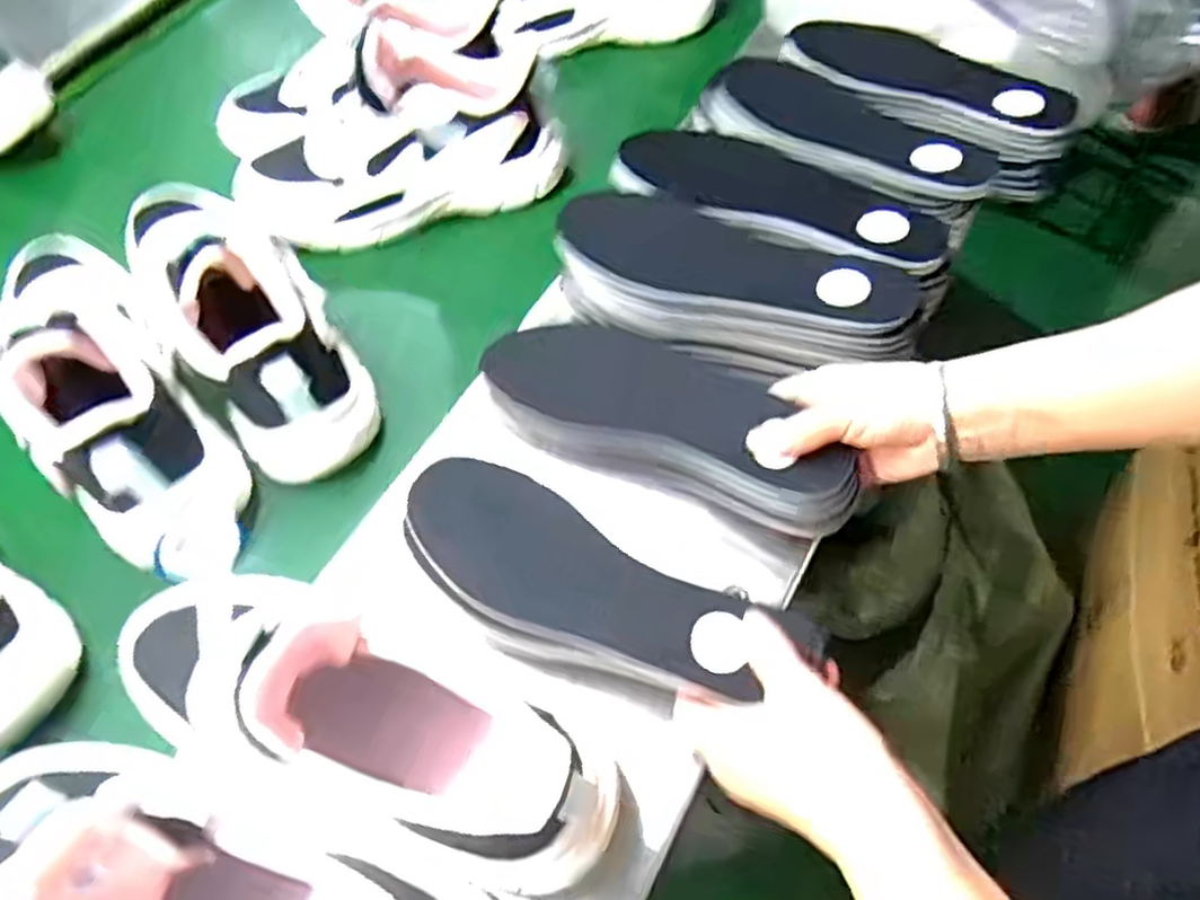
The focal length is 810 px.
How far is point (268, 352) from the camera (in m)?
0.489
